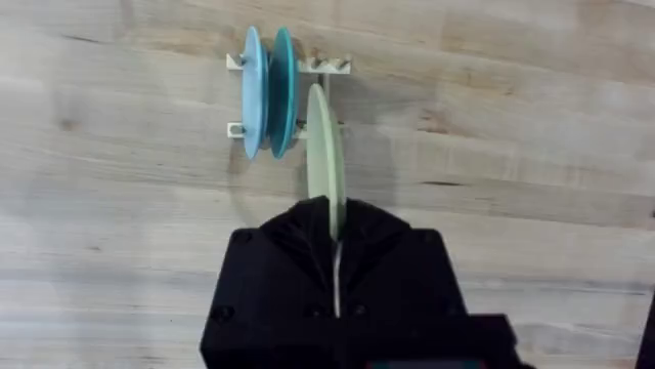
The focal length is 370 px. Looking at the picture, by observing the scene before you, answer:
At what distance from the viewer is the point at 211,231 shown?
0.410 m

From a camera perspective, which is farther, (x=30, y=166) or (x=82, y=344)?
(x=82, y=344)

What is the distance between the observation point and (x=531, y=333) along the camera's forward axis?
19.69 inches

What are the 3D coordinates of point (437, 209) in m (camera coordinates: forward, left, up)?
(0.449, -0.127, -0.036)

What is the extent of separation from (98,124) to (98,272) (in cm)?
15.6

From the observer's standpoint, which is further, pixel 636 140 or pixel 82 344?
pixel 636 140

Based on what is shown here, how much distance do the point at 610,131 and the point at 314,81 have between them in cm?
37.8

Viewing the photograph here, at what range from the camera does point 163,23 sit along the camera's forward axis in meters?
0.370

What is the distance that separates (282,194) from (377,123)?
0.132 meters

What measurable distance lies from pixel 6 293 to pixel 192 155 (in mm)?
238

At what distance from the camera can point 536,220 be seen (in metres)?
0.474

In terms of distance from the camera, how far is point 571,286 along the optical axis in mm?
499

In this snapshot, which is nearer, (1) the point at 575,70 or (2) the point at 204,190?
(2) the point at 204,190

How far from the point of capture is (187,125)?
38.9cm

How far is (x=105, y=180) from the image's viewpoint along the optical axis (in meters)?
0.384

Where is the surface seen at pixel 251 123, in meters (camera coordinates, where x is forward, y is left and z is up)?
(0.332, 0.072, 0.049)

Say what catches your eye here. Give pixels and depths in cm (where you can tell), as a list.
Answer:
- cream-yellow plate [325,154]
- teal-blue plate [281,93]: 30.7 cm
- dish rack [308,68]: 38.5 cm

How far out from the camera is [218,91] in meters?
0.389
